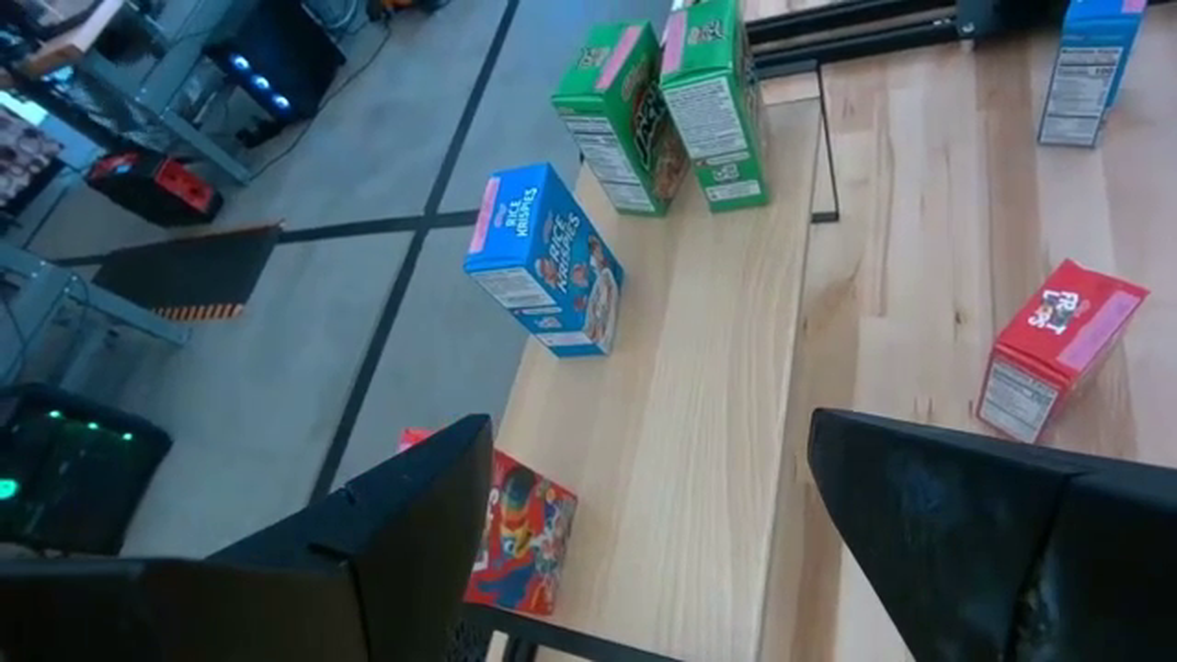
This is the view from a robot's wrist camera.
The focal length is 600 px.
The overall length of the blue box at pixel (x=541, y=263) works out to 13.7 centimetres.
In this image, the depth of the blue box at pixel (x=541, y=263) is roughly 34.3 centimetres.
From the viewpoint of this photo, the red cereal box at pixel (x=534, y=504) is 33.3 centimetres away.
